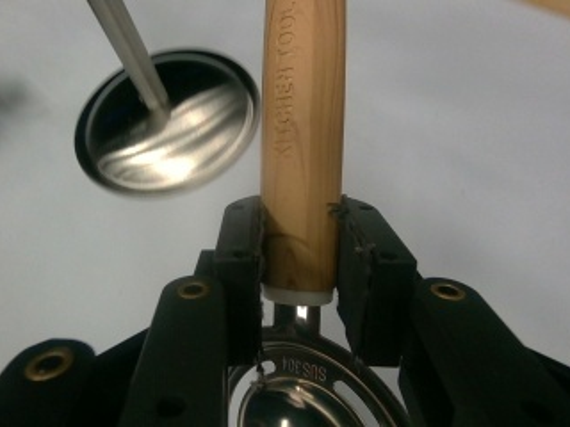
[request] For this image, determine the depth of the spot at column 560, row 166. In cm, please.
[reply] 25.1 centimeters.
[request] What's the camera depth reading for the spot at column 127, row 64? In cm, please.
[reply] 24.4 centimeters.
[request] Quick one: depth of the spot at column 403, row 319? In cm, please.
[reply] 7.7 centimeters.
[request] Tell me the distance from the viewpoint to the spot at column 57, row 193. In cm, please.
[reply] 27.4 centimeters.
